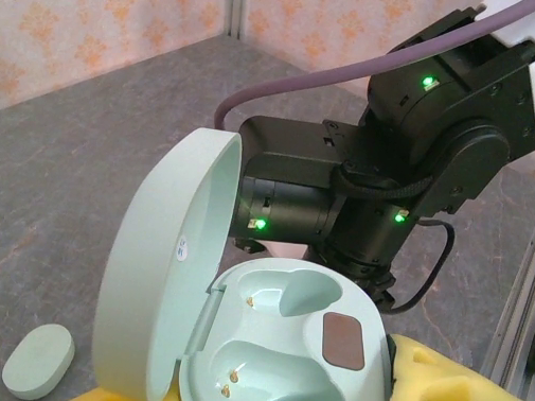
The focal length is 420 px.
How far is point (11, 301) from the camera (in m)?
0.39
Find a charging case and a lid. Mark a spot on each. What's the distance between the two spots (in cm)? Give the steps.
Charging case: pixel (273, 346), depth: about 8.1 cm
Lid: pixel (172, 236), depth: about 5.7 cm
Difference across the image: about 2.7 cm
Depth difference = 8.1 - 5.7 = 2.4 cm
Distance = sqrt(difference across the image^2 + depth difference^2) = sqrt(2.7^2 + 2.4^2) = 3.6 cm
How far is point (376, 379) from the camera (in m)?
0.08
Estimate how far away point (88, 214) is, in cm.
48.3
